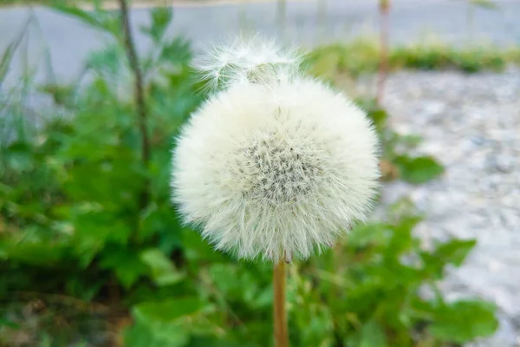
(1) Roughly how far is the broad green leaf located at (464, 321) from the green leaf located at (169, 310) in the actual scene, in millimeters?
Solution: approx 131 millimeters
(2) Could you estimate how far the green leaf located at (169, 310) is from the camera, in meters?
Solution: It's roughly 0.323 meters from the lens.
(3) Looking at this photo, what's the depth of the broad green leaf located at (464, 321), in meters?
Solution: The broad green leaf located at (464, 321) sits about 0.319 meters away.
